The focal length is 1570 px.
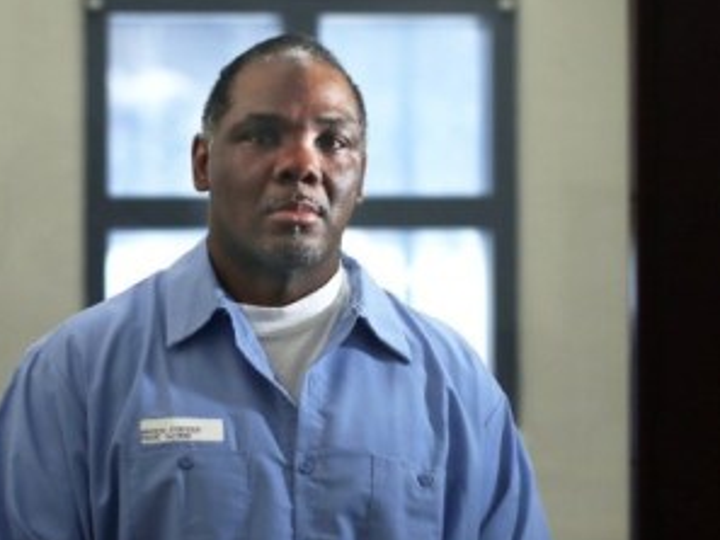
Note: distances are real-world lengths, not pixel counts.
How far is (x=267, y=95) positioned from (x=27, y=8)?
153 centimetres

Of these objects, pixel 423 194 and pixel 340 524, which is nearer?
pixel 340 524

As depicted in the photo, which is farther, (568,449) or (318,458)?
(568,449)

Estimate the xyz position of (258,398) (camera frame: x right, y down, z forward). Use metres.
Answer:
(-0.13, 0.17, 2.06)

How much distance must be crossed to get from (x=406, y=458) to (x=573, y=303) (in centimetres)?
190

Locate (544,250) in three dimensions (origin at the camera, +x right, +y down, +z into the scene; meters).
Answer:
(0.46, -0.05, 3.90)

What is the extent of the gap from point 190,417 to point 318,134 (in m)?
0.50

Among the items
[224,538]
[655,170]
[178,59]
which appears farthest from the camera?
[178,59]

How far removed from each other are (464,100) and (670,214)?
2742 millimetres

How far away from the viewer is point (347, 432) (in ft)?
6.72

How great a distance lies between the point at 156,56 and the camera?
3749 mm

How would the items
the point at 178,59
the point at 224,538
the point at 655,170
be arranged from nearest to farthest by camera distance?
the point at 655,170
the point at 224,538
the point at 178,59

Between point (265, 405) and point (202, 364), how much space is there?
0.10 m

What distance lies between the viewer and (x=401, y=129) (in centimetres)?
389

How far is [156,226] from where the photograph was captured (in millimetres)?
3699

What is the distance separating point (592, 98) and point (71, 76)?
1289 mm

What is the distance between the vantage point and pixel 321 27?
3.87 metres

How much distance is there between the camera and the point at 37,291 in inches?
140

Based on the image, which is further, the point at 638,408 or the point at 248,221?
the point at 248,221

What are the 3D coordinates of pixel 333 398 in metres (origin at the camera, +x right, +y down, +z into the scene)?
(-0.04, 0.17, 2.09)

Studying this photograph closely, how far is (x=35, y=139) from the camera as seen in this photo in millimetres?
3632

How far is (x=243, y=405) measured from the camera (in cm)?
205

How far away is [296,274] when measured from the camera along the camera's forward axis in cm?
225
